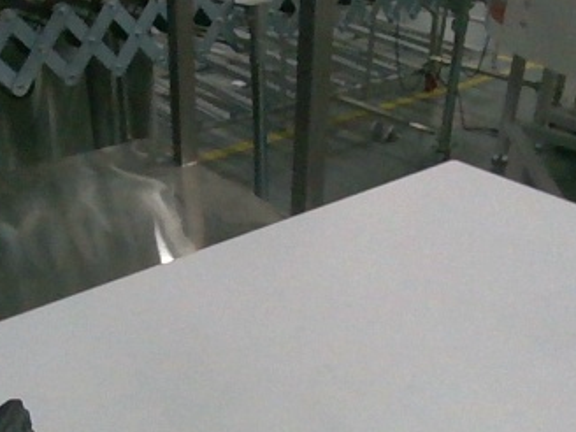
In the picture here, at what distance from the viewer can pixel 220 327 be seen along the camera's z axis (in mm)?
500

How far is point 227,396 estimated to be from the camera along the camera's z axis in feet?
1.424

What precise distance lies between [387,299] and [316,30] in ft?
1.949

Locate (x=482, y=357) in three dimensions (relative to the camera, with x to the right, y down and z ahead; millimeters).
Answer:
(133, 98, 484)

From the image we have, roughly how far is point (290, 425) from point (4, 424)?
1.113 ft

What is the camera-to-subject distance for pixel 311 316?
519 millimetres

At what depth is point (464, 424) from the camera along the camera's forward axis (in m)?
0.420

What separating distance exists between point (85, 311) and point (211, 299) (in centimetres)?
9.3

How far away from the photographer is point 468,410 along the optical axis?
433 mm

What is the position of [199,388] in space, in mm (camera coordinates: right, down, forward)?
(-56, 109, 438)

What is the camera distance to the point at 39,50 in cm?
139.9

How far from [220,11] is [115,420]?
4.531 feet

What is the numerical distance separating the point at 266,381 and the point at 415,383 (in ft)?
0.317

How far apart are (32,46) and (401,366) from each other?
3.819ft

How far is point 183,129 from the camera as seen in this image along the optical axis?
1379 millimetres

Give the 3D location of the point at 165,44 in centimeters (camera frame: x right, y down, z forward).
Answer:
(-28.1, -39.1, 165.2)

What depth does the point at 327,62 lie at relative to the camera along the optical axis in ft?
3.540

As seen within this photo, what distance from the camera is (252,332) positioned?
1.625 feet
